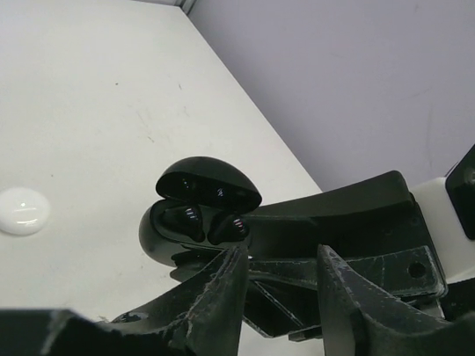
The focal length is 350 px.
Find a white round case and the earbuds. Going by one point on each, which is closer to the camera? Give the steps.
White round case: at (20, 212), depth ≈ 32.9 cm
Earbuds: at (229, 227), depth ≈ 15.2 cm
Depths: 15.2 < 32.9
Closer: earbuds
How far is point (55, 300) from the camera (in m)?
0.33
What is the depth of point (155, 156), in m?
0.49
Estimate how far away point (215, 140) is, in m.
0.59
